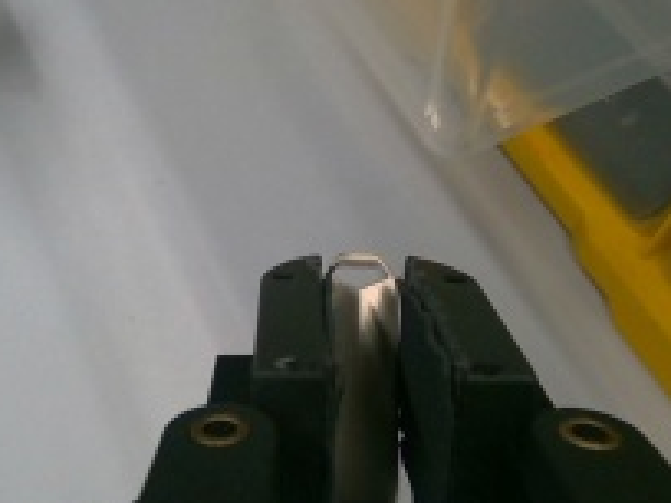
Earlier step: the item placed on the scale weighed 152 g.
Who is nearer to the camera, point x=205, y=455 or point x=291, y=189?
Point x=205, y=455
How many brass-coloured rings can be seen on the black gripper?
Two
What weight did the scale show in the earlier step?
152 g
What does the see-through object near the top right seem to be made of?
Clear plastic
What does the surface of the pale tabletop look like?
It is plain and smooth-looking, with soft, blurry bands of light and shadow.
